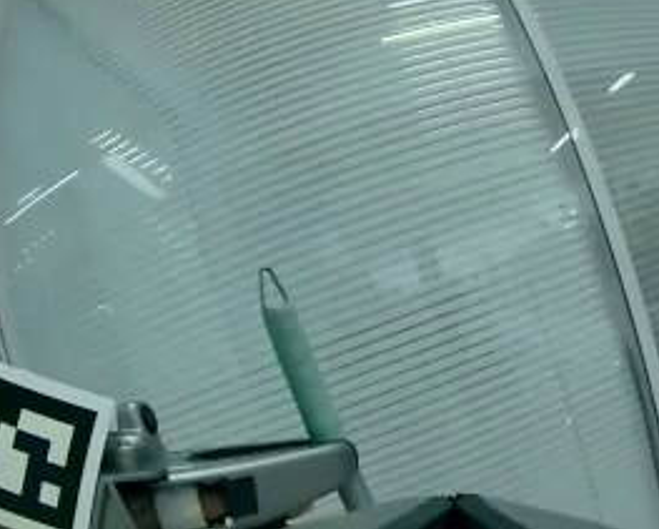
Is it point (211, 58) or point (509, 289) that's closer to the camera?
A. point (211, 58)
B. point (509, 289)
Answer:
B. point (509, 289)
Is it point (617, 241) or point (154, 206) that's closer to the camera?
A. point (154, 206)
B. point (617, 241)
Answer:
B. point (617, 241)
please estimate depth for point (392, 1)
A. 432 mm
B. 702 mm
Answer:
B. 702 mm
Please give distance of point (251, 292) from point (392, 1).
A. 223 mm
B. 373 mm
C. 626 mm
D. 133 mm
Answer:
C. 626 mm
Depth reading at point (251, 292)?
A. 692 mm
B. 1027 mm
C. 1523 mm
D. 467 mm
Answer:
A. 692 mm
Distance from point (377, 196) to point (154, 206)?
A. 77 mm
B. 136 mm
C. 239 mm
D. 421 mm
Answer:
D. 421 mm
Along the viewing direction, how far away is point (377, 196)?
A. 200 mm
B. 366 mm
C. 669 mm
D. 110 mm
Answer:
C. 669 mm
